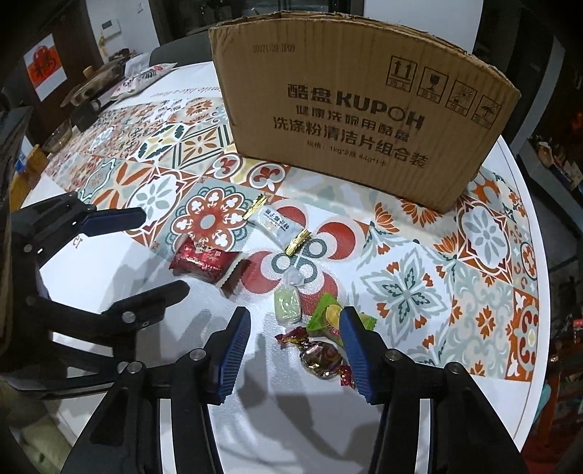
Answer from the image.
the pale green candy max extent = 3 centimetres.
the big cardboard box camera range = 12 centimetres.
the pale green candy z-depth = 15 centimetres.
